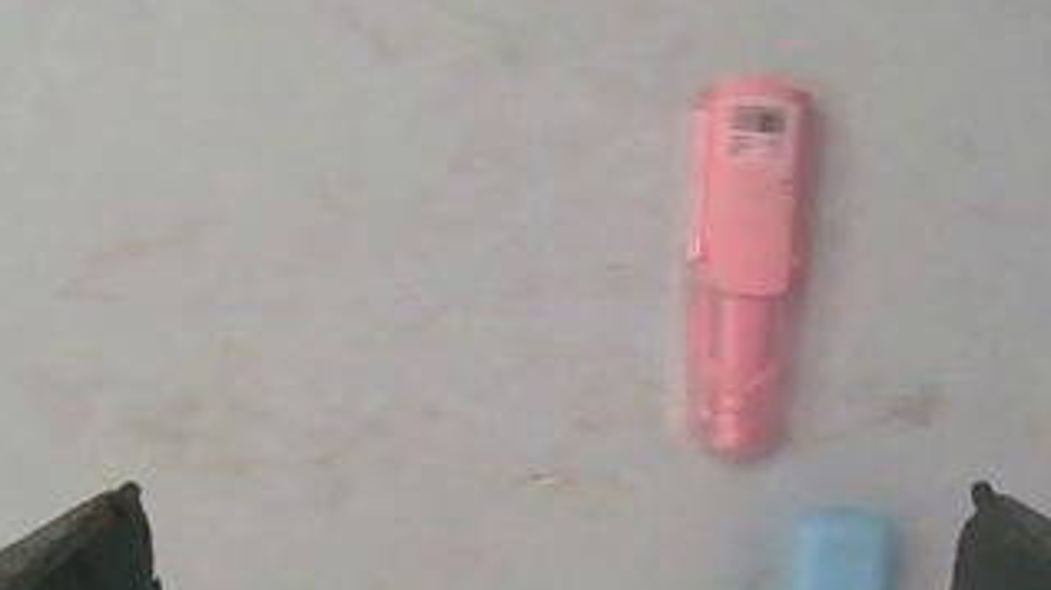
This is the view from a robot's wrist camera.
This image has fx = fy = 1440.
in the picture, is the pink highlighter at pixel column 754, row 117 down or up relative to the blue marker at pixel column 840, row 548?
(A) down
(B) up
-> (B) up
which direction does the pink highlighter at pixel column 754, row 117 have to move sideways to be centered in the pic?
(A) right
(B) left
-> (B) left
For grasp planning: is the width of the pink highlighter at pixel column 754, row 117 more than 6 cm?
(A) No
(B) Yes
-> (A) No
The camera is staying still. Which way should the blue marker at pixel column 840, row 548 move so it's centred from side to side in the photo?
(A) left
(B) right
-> (A) left
